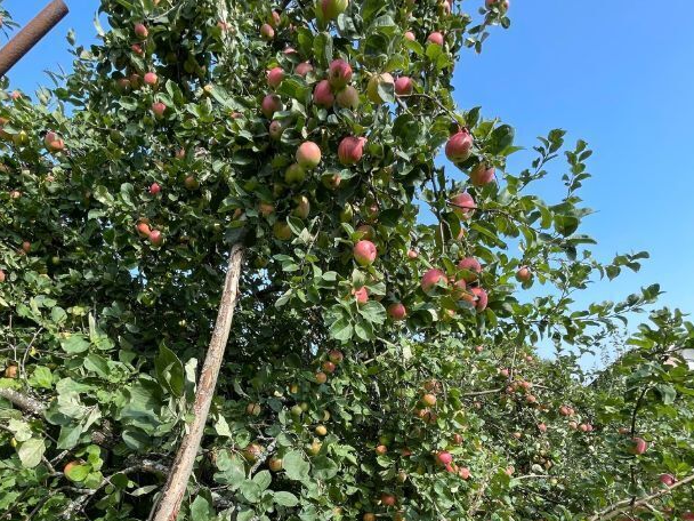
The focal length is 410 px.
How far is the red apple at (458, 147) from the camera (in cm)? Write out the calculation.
Edges: (459, 131), (458, 163)
True span ≈ 9.2 cm
Apparent span = √((459 − 458)² + (163 − 131)²) = 32 px
Distance = focal length × true span ÷ apparent span = 410 × 9.2 ÷ 32 = 117.9 cm
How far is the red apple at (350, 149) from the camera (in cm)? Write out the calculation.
Edges: (337, 149), (364, 149)
True span ≈ 8.0 cm
Apparent span = 364 − 337 = 27 px
Distance = focal length × true span ÷ apparent span = 410 × 8.0 ÷ 27 = 121.5 cm
